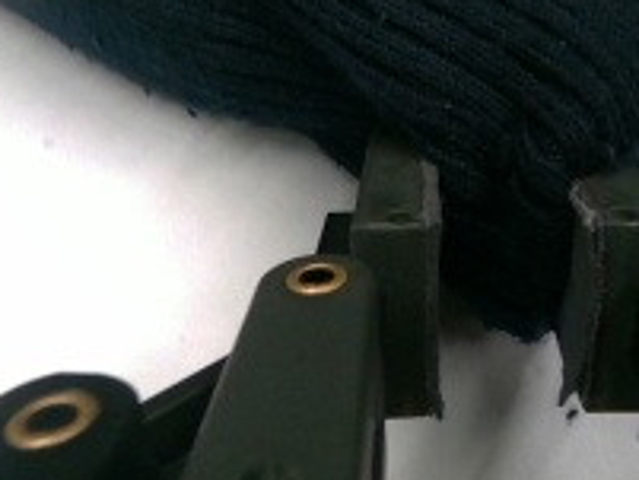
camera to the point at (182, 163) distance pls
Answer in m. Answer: 0.127 metres
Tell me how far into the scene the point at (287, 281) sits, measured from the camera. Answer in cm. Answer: 8.1 centimetres
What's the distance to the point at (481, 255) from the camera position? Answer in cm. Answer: 10.1 centimetres
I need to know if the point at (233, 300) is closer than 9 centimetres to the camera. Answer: no
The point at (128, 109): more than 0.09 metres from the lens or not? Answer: yes
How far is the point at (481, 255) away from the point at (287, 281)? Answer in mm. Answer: 34 millimetres
